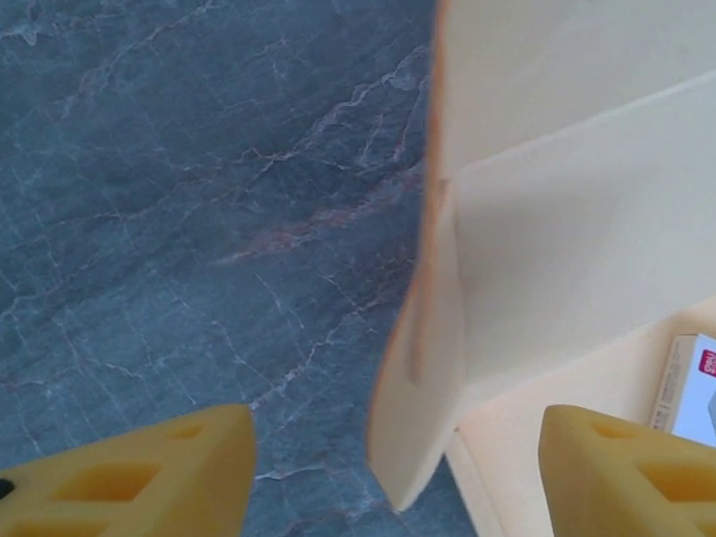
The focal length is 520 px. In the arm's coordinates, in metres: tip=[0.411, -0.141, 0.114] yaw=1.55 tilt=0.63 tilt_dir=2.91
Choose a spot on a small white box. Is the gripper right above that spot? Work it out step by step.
Small white box: at (712, 387)
Going straight down, the gripper lands at: (359, 375)
Error right in the picture ≈ 0.128 m
Error up in the picture ≈ -0.005 m
Picture right, in the arm's axes = (cos(yaw), sin(yaw)) = (cos(1.55), sin(1.55)) = (0.021, 1.000)
Picture up, in the arm's axes = (-sin(yaw), cos(yaw)) = (-1.000, 0.021)
Move = error right · picture right + error up · picture up = 0.128 · (0.021, 1.000) + (-0.005) · (-1.000, 0.021) = (0.008, 0.128) m
Goal = tip + move = (0.411, -0.141) + (0.008, 0.128) = (0.419, -0.013) m
Distance to move = √(0.008² + 0.128²) = 0.128 m
Lined up (within 0.02 m)? 0.128 ≥ 0.02, so no
